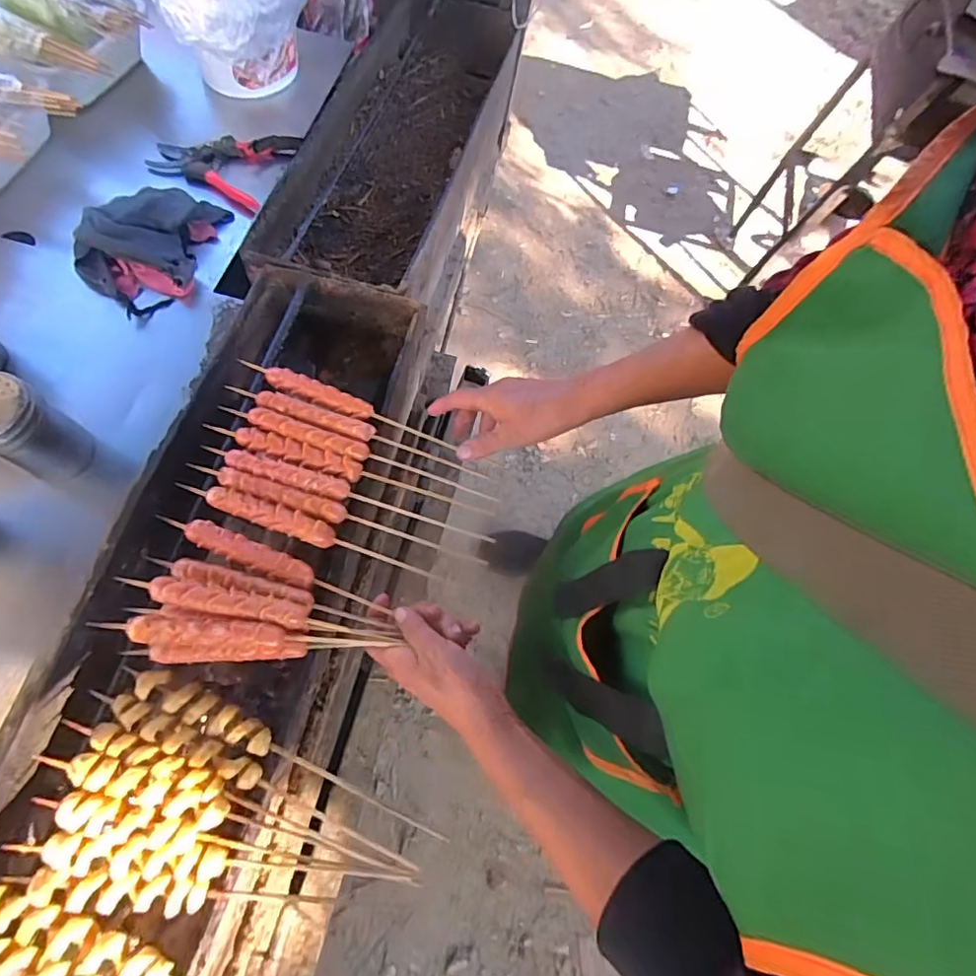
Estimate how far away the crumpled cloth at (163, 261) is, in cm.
65.6
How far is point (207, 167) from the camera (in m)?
0.743
